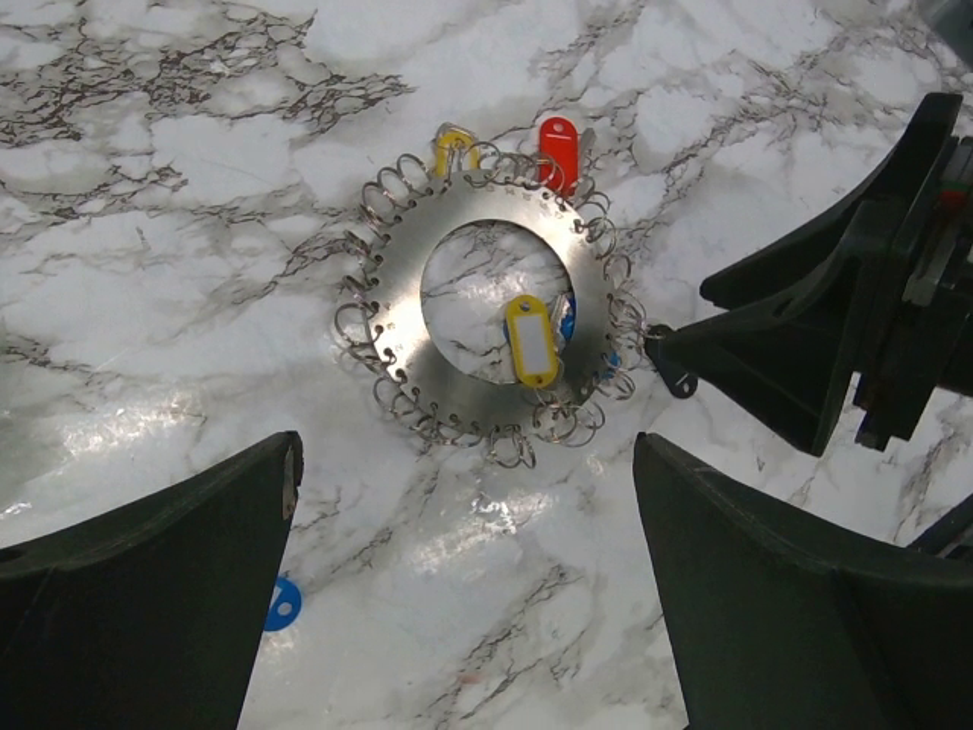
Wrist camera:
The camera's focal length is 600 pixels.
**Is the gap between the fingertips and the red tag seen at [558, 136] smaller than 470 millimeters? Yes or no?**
yes

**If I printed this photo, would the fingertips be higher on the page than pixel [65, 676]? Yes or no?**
Yes.

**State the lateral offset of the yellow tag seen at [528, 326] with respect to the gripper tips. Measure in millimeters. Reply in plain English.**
Seen from the wrist camera, the yellow tag seen at [528, 326] is offset from the fingertips by 26 millimeters to the right.

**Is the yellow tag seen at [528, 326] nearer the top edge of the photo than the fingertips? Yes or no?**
Yes.

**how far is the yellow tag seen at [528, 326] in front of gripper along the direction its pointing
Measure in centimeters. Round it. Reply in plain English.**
The forward distance from the fingertips along the tool axis to the yellow tag seen at [528, 326] is 13 centimeters.

